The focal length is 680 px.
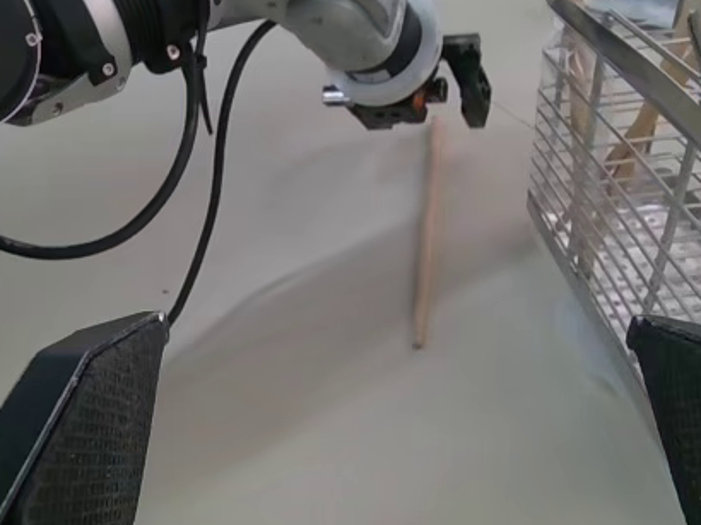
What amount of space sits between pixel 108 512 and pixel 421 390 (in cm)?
25.1

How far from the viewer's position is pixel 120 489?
0.256 feet

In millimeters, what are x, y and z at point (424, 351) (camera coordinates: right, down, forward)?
(36, 44, 335)

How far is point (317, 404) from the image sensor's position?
0.313 metres

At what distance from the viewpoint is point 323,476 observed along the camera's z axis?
0.924 ft

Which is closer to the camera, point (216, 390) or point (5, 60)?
point (5, 60)

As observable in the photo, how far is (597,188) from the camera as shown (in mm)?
314

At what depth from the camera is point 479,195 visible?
0.432 metres

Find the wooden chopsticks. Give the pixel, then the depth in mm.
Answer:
[426,238], 400 mm

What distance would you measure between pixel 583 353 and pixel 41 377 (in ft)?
0.966

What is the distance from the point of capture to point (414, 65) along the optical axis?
1.216 feet

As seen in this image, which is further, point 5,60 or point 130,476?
point 5,60

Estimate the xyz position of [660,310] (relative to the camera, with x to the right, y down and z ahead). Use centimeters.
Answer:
(12.6, 2.0, 28.3)

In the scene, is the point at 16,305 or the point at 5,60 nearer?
the point at 5,60

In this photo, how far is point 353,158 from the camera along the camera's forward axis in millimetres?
482

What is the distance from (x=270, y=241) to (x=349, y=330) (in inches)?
3.65

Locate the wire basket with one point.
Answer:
[688, 206]

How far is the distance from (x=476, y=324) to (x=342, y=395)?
0.260ft

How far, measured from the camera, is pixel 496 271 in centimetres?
37.6
